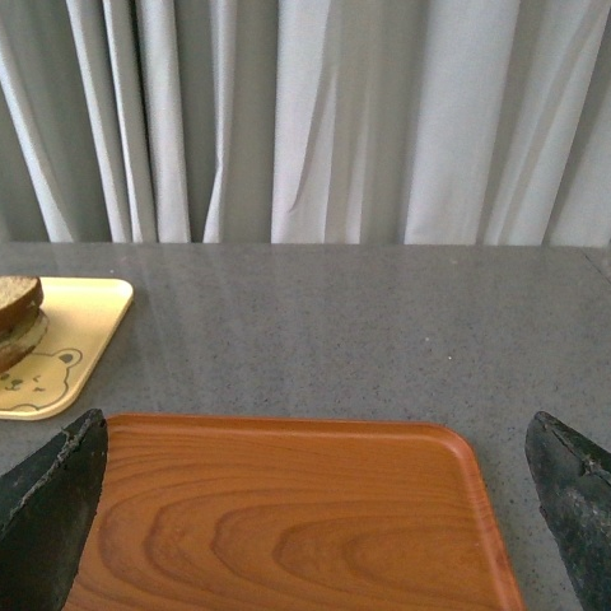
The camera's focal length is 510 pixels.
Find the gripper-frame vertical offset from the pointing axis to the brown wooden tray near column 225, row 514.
22.7 centimeters down.
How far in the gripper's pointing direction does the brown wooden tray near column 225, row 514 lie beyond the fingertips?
15.6 centimeters.
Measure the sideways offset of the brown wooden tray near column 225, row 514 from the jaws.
4.2 centimeters to the left.
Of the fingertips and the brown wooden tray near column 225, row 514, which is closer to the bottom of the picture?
The brown wooden tray near column 225, row 514.
